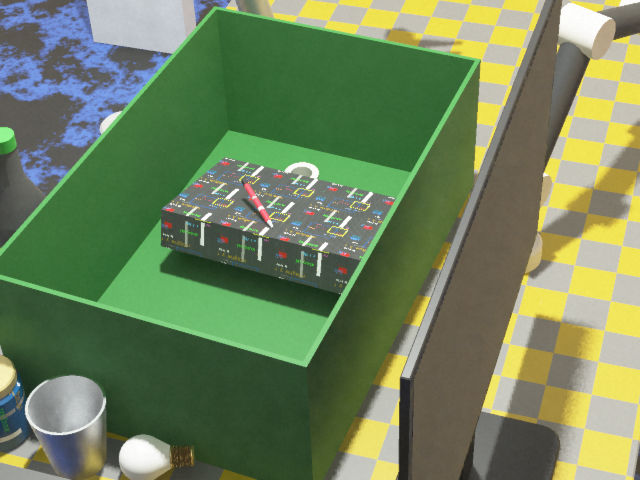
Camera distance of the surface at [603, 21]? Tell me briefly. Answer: About 158 centimeters.
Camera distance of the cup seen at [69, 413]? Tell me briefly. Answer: About 151 centimeters.
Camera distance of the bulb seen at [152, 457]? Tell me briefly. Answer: About 146 centimeters.
